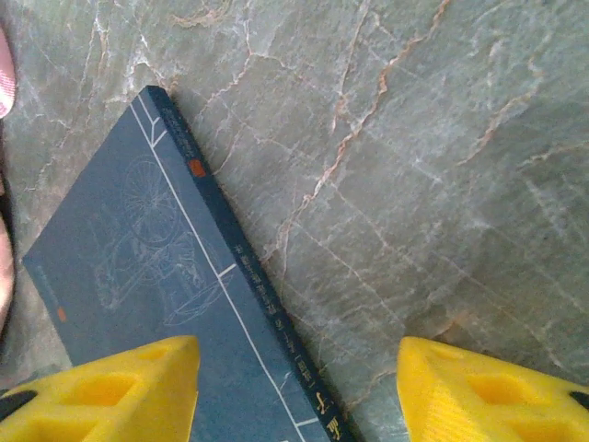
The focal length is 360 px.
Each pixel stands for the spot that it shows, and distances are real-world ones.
spatial distance pixel 108,348 to pixel 1,303: 14 cm
pixel 130,65 range from camera: 14 cm
distance camera to pixel 108,348: 16 cm
closer to camera (pixel 400,37 vs pixel 183,65): pixel 400,37
viewer distance to pixel 353,366: 10 cm
line length pixel 183,65 to pixel 472,62: 9 cm
